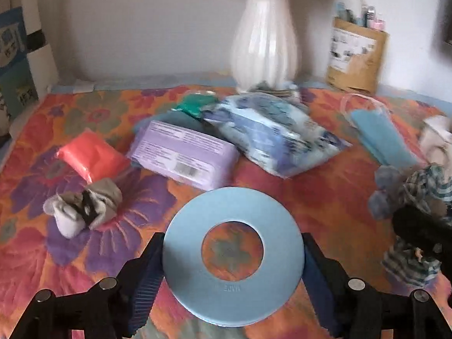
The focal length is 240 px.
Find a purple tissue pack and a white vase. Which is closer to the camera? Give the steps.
Purple tissue pack: at (183, 153), depth ≈ 18.6 cm
White vase: at (264, 40), depth ≈ 24.4 cm
Comparison: 18.6 < 24.4
Closer to the camera: purple tissue pack
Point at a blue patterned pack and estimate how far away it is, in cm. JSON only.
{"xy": [272, 137], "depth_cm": 17.8}
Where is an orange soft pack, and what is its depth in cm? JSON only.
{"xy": [92, 156], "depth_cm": 18.1}
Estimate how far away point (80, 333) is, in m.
0.101
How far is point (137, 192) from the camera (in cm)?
18.6
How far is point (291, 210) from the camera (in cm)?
17.9
